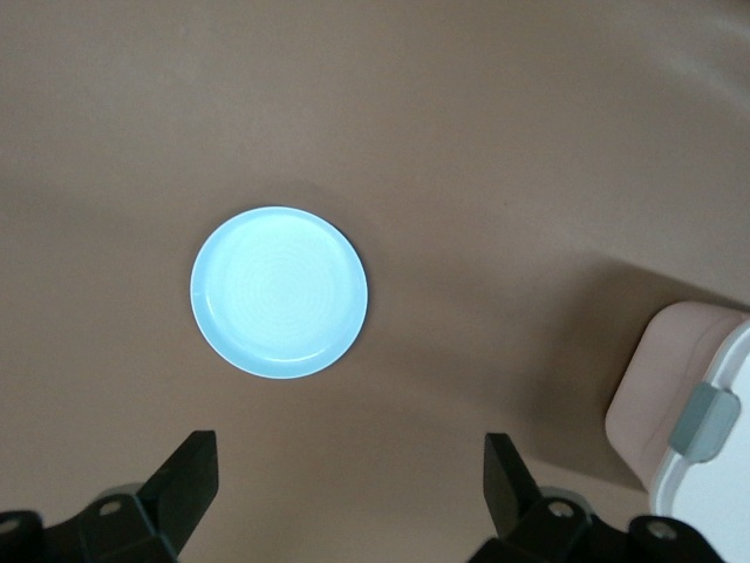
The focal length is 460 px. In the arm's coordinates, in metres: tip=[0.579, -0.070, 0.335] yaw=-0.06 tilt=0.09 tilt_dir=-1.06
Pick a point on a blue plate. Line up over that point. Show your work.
Blue plate: pixel (277, 282)
Spot straight below the gripper: (353, 293)
Offset right in the picture ≈ -0.083 m
Offset up in the picture ≈ 0.014 m
Picture right, in the arm's axes = (cos(yaw), sin(yaw)) = (cos(-0.06), sin(-0.06)) = (0.998, -0.060)
Picture up, in the arm's axes = (-sin(yaw), cos(yaw)) = (0.060, 0.998)
Move = offset right × picture right + offset up × picture up = -0.083 × (0.998, -0.060) + 0.014 × (0.060, 0.998) = (-0.082, 0.019) m
New position = tip + move = (0.579, -0.070) + (-0.082, 0.019) = (0.497, -0.051) m
Length of the move = √((-0.082)² + 0.019²) = 0.084 m
Already lined up (within 0.02 m)? 0.084 ≥ 0.02, so no
